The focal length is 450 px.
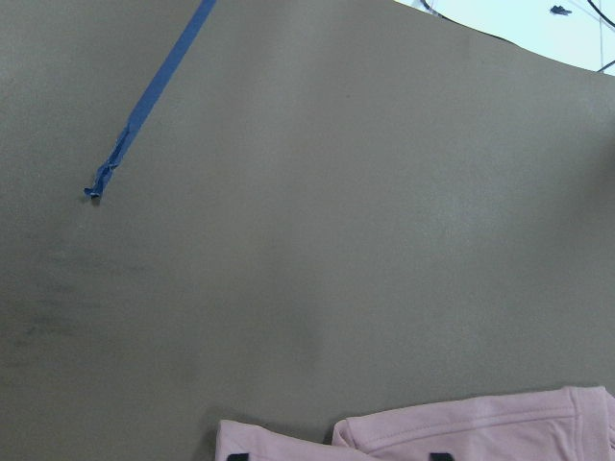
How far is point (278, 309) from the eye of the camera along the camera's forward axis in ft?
0.808

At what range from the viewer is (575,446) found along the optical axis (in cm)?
24.1

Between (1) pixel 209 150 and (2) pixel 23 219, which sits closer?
(2) pixel 23 219

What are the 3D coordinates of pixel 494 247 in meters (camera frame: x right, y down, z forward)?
(0.120, 0.009, 0.287)

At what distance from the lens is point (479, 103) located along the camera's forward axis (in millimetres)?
338

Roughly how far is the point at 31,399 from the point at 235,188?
0.150m

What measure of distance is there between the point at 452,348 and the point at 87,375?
19.2 cm

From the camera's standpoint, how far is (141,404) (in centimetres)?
21.5

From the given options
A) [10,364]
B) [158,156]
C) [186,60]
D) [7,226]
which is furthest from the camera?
[186,60]

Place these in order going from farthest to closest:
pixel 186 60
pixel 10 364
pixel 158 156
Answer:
pixel 186 60, pixel 158 156, pixel 10 364

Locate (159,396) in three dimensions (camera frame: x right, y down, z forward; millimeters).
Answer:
(-72, 80, 218)

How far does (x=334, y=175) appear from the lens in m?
0.289

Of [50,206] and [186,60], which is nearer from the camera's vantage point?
[50,206]

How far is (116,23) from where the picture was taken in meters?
0.310

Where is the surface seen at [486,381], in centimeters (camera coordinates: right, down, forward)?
(10.0, 8.3, 24.9)

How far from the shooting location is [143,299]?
23.6cm

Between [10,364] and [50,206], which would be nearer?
[10,364]

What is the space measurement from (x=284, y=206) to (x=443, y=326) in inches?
4.60

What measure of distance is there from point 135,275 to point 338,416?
130 millimetres

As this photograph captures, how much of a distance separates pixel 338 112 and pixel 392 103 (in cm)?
4.3

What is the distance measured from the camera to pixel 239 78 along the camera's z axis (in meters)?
0.309

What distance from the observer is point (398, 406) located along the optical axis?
23.6 centimetres

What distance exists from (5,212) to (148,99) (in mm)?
108
